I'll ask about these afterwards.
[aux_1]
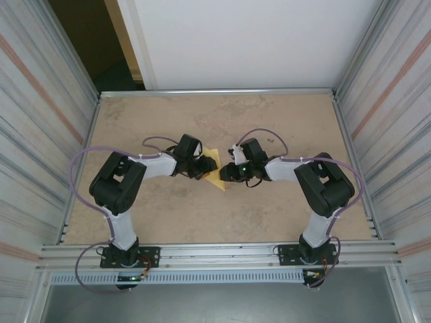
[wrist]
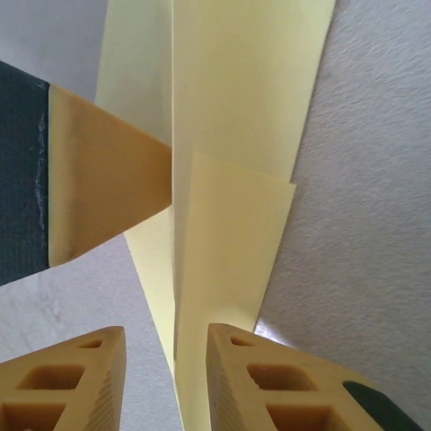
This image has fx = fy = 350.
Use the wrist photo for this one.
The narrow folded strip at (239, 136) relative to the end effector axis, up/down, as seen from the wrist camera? Target offset 45 mm up.
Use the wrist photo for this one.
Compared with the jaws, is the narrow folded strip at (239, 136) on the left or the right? Pretty sure it's right.
